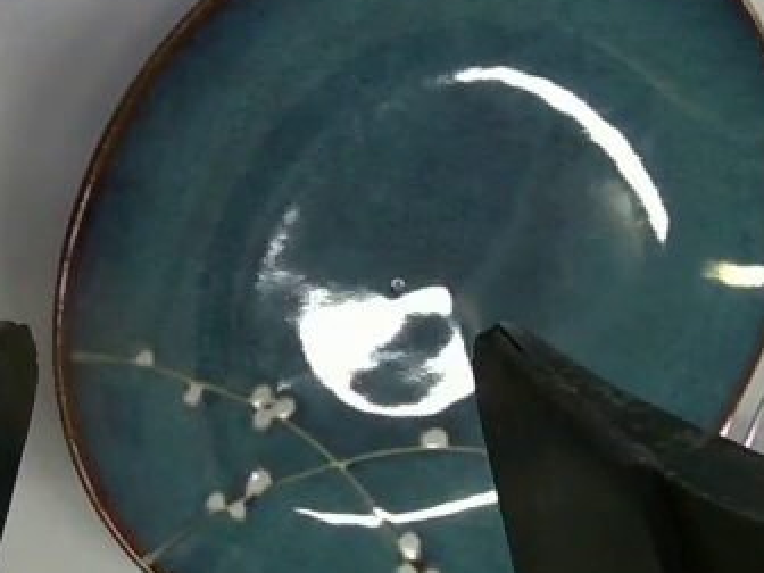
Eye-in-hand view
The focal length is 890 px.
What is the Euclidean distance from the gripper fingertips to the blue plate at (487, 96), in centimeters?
11.6

